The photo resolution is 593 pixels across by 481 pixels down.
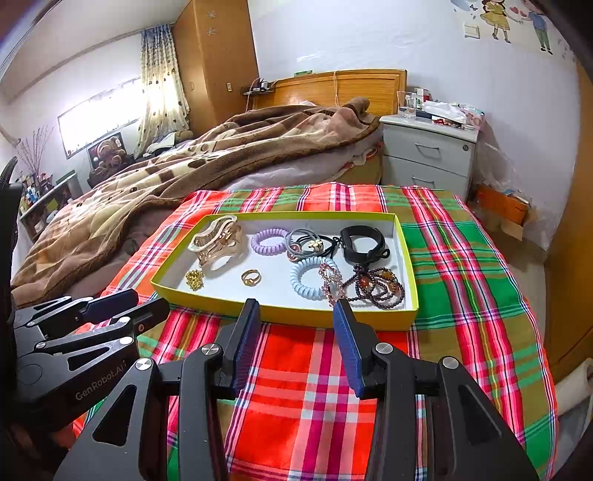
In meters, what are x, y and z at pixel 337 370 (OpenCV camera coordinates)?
(0.035, 0.100, 0.165)

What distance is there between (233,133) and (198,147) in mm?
269

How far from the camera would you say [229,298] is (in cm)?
23.7

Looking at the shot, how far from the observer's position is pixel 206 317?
21.9 centimetres

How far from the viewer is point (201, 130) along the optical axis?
1.990m

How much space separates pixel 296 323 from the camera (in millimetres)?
198

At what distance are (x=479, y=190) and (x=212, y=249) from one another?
3.622 ft

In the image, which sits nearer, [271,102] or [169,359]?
[169,359]

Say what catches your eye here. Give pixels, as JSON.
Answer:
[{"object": "pink crystal bracelet", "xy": [331, 279]}]

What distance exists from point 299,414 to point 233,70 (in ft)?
7.633

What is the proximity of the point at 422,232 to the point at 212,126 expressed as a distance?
209.4cm

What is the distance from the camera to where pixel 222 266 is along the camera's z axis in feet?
0.913

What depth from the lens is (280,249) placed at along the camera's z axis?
285 mm

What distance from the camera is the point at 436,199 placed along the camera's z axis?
1.145ft

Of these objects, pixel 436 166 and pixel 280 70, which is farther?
pixel 280 70

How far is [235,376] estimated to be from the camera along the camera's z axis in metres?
0.068

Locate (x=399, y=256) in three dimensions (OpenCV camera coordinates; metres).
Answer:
(0.118, 0.009, 0.241)

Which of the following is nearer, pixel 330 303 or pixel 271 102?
pixel 330 303
